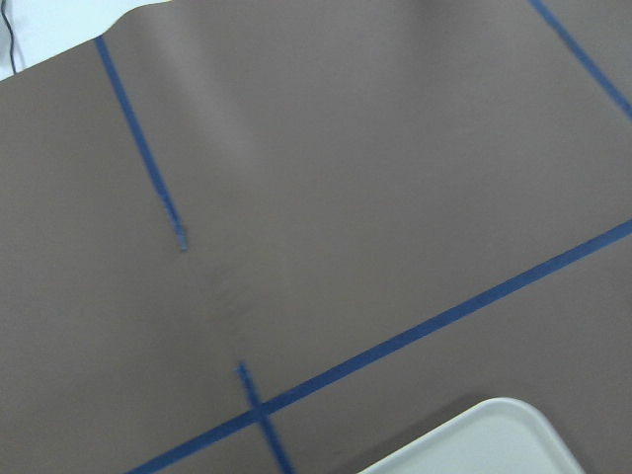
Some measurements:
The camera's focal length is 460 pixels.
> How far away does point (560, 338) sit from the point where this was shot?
The depth is 34.8 centimeters.
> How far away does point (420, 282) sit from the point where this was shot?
The depth is 37.1 centimeters.
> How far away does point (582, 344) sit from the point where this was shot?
The depth is 34.5 centimeters.
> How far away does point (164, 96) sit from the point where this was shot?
The depth is 44.6 centimeters.
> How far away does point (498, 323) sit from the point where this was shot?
The depth is 35.6 centimeters.
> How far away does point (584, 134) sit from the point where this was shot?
The depth is 39.0 centimeters.
